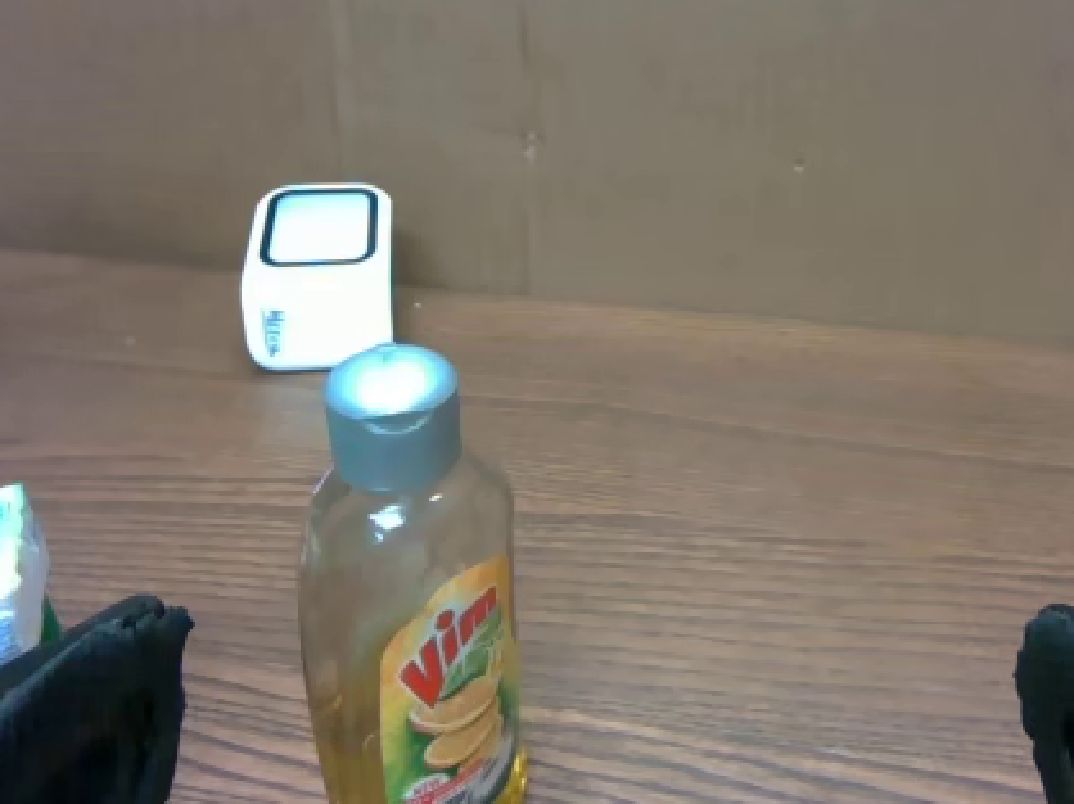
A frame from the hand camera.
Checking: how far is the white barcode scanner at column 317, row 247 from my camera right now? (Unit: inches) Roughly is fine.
21

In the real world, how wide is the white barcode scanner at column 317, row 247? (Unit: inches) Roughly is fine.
3

